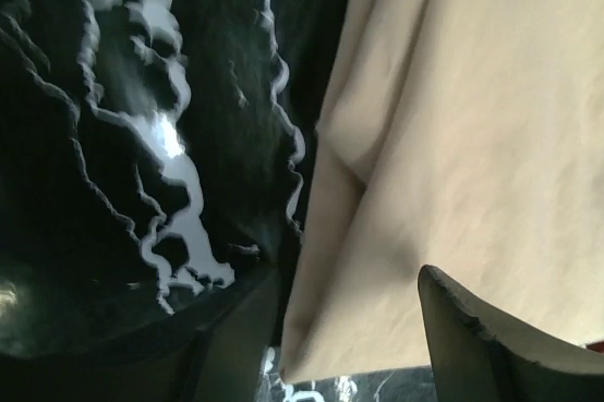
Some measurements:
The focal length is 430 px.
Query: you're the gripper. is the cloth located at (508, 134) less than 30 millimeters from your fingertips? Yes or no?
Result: no
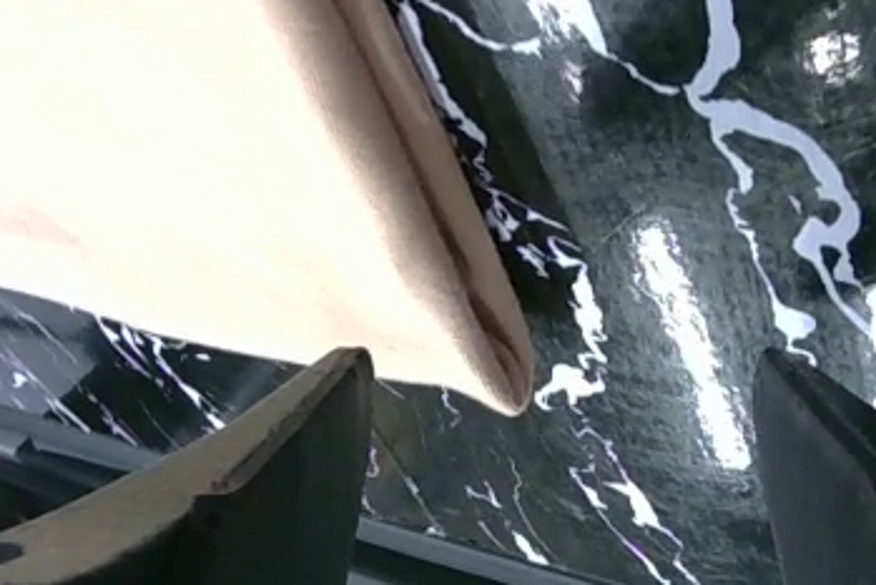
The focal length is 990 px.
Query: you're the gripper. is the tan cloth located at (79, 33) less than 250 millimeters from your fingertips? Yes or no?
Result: yes
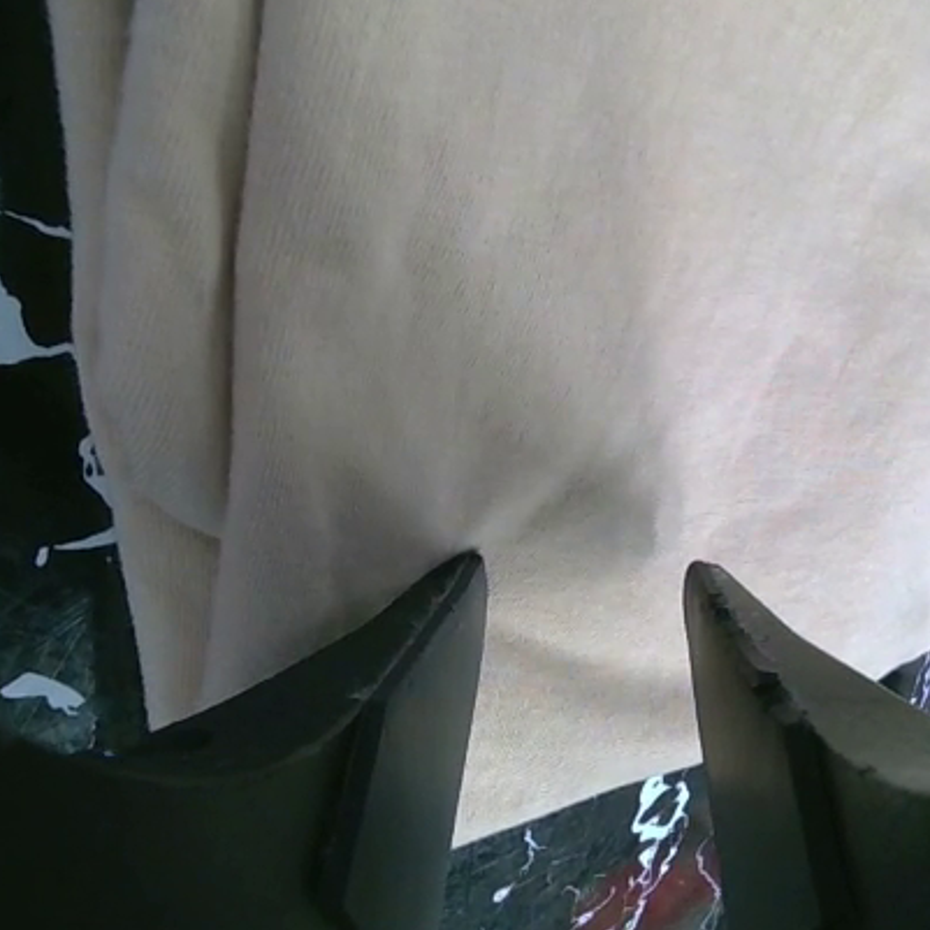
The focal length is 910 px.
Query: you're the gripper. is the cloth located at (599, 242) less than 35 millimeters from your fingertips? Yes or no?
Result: no
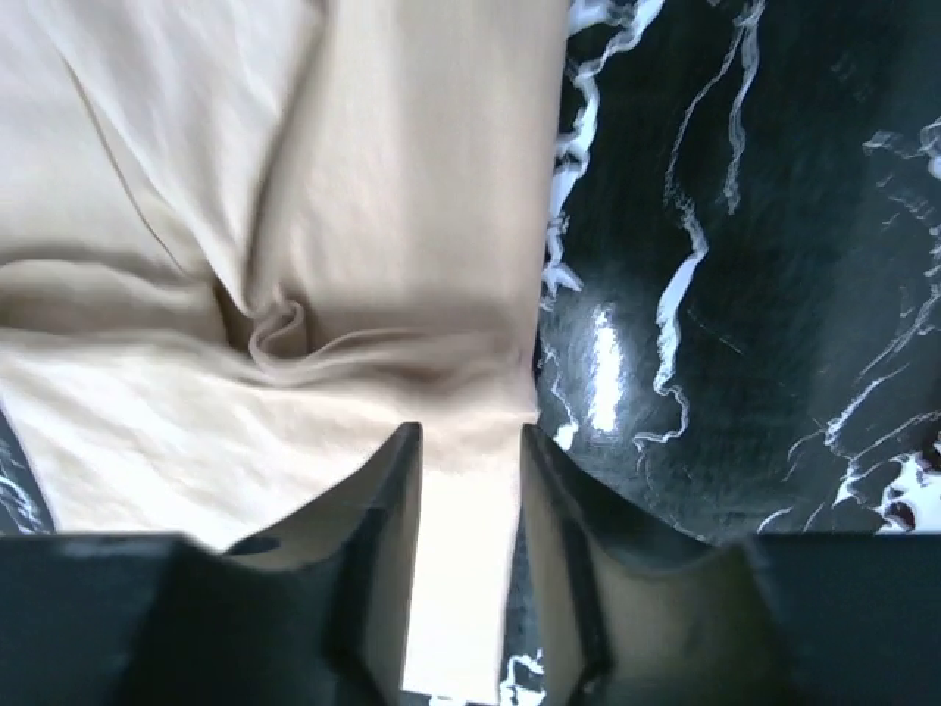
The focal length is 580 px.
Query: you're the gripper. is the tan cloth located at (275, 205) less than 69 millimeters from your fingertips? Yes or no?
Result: no
